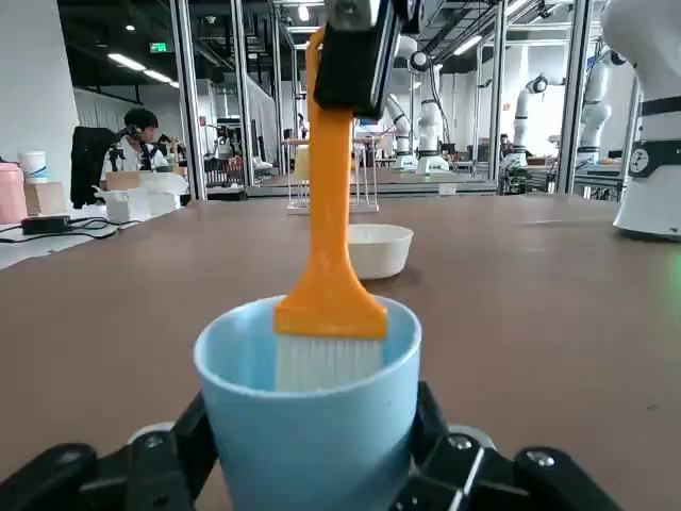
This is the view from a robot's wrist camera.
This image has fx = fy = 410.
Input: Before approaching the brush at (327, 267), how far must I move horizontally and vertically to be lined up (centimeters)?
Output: Move 0.4 cm to the right and 5.2 cm up to align with the brush at (327, 267).
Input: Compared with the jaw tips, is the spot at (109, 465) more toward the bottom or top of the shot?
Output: The spot at (109, 465) is nearer the bottom of the shot than the jaw tips.
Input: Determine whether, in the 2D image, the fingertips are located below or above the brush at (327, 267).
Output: In the 2D image, the fingertips are below the brush at (327, 267).
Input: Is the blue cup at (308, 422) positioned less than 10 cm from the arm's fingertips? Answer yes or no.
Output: Yes
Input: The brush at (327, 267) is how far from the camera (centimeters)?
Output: The brush at (327, 267) sits about 13.0 cm away.
